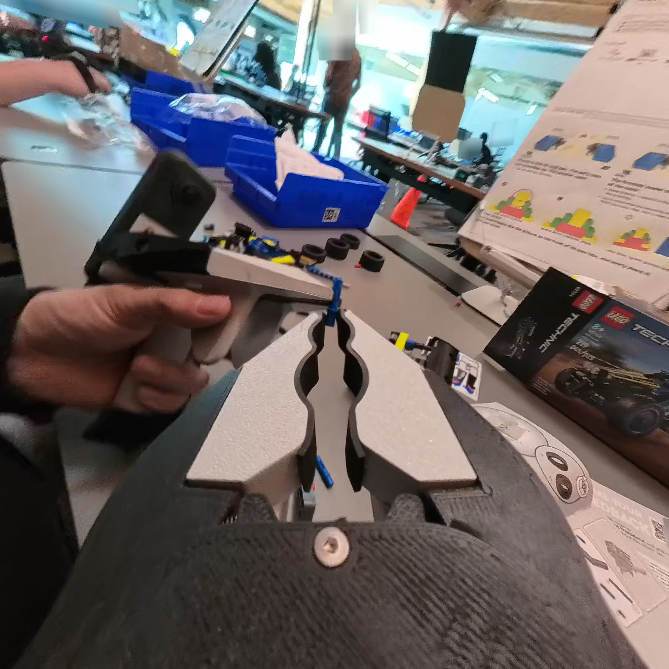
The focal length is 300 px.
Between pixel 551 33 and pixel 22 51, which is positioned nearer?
pixel 22 51

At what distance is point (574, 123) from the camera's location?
460 millimetres

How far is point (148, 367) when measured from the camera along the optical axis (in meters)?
0.163

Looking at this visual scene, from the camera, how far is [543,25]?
500.1 centimetres

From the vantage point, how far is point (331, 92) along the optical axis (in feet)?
11.379

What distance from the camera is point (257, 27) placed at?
4.479 meters

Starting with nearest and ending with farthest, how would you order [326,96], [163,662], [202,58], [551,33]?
1. [163,662]
2. [202,58]
3. [326,96]
4. [551,33]

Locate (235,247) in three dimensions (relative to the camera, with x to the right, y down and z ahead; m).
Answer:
(-0.137, -0.120, 0.413)

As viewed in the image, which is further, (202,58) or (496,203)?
(202,58)

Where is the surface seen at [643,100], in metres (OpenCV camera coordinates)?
(0.427, -0.322, 0.422)

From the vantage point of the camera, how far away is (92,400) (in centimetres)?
16.9

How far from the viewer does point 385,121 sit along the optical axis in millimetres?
4087

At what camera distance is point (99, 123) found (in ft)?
2.086

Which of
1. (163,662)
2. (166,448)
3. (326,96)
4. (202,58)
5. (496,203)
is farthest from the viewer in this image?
(326,96)

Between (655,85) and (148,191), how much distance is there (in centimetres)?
65.5

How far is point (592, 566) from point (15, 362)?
0.402 meters

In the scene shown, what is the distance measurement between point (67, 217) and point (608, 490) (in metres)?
0.699

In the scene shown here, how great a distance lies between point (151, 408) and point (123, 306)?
63 millimetres

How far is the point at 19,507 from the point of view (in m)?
0.146

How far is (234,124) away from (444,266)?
1.971 ft

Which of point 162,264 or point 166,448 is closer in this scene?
point 166,448

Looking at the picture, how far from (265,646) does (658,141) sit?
2.105 feet

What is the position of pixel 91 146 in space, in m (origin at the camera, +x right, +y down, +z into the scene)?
(-0.503, -0.388, 0.617)
